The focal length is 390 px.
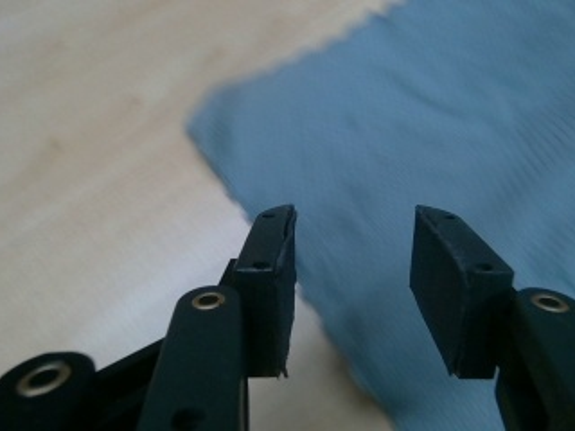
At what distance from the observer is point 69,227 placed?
0.174 metres

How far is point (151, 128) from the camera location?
0.190 meters

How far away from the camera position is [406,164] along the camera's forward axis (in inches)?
6.31

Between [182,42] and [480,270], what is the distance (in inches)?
7.75

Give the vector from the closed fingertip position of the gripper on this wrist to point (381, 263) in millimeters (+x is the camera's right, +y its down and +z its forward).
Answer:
(18, 10, 33)

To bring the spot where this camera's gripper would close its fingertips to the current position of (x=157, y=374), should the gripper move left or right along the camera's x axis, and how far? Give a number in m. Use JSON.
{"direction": "left", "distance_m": 0.035}

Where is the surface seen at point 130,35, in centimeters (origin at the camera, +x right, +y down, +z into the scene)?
(-8.6, -9.9, 22.0)

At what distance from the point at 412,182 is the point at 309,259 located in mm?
53

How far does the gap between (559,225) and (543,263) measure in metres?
0.017

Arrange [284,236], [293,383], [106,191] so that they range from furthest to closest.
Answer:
[106,191] > [293,383] > [284,236]

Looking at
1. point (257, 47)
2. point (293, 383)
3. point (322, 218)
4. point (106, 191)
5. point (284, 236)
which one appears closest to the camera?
point (284, 236)

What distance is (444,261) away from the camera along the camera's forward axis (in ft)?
0.261

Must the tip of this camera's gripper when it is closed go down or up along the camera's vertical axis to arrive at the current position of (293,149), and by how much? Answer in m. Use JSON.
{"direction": "up", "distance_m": 0.036}

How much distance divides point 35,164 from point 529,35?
0.243m

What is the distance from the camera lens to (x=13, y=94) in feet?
0.701

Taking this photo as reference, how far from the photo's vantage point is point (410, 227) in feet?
0.488

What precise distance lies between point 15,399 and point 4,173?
0.576 ft

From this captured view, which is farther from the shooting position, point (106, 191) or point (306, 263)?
point (106, 191)

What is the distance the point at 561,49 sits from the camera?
0.171 m

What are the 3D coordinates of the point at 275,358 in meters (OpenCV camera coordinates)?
(-0.002, 0.027, 0.073)

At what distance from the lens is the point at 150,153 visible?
7.23 inches

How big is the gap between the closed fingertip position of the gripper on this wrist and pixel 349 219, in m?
0.043

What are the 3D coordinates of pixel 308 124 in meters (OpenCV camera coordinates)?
(0.010, -0.041, 0.176)

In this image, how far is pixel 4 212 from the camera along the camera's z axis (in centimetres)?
18.3

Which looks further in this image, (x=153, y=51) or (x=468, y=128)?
(x=153, y=51)

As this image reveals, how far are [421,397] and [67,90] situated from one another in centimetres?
21.7
